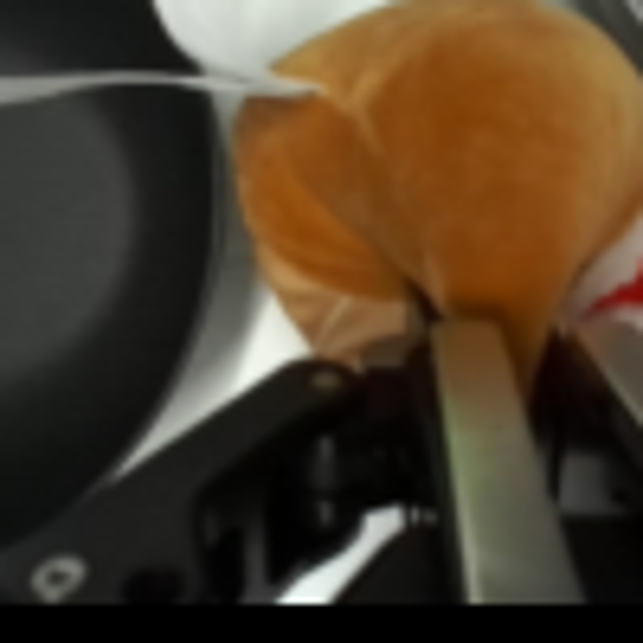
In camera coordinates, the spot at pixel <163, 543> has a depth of 8 cm.
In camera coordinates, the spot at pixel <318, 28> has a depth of 22 cm.
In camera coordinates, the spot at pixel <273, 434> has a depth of 10 cm.
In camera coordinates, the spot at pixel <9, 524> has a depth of 19 cm.
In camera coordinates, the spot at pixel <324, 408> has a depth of 11 cm.
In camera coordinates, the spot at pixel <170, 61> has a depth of 19 cm.
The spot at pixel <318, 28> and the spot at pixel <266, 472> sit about 16 cm from each other.
